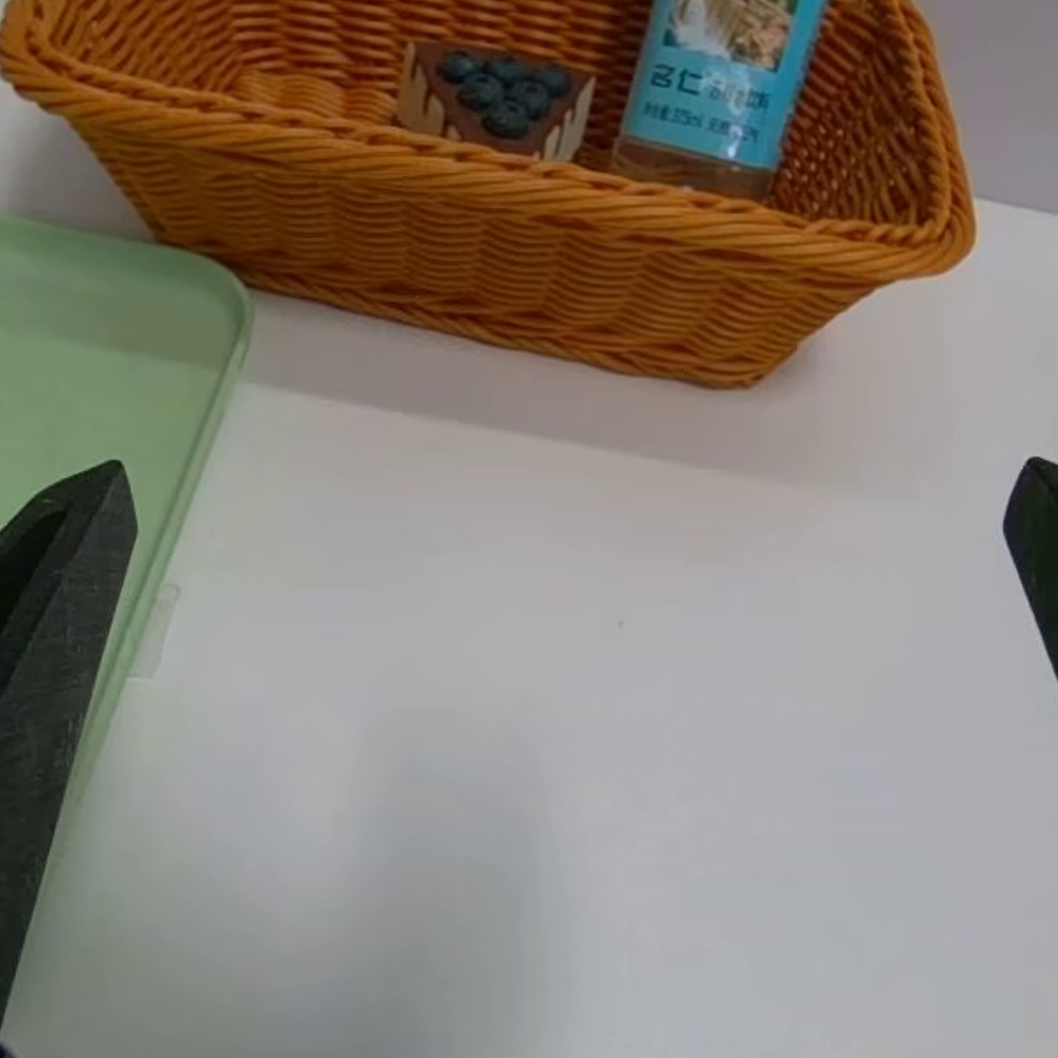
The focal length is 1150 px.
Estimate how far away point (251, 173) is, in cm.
33.8
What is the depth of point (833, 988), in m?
0.272
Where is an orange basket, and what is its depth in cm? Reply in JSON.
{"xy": [212, 22], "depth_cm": 44.7}
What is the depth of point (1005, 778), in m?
0.319
